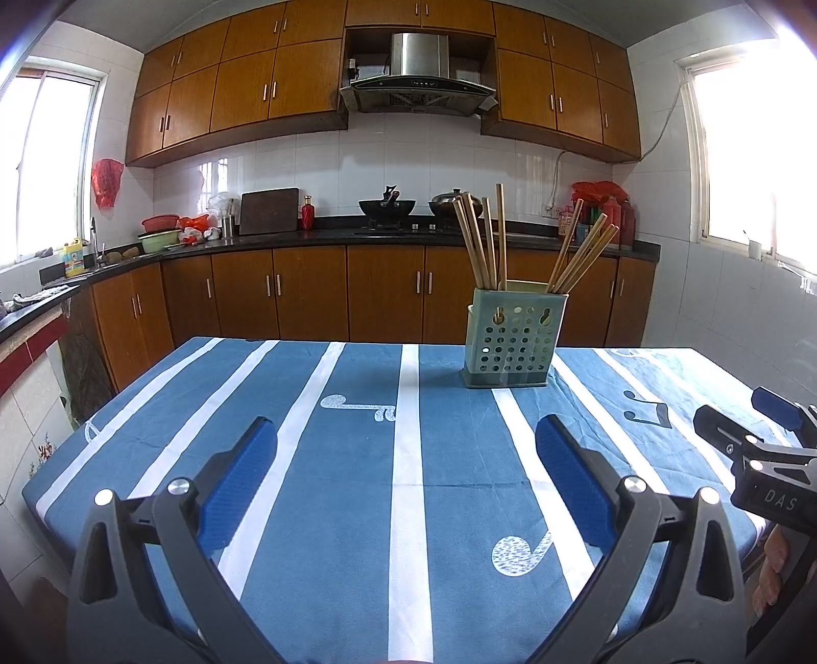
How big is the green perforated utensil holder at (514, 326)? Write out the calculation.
Real size ~ 15.5 cm
Edge pixels: (510, 386), (519, 281)
Size in the image = sqrt((519 - 510)**2 + (386 - 281)**2) = 105 px
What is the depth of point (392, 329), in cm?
161.9
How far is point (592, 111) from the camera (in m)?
1.382
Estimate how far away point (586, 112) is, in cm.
138.9
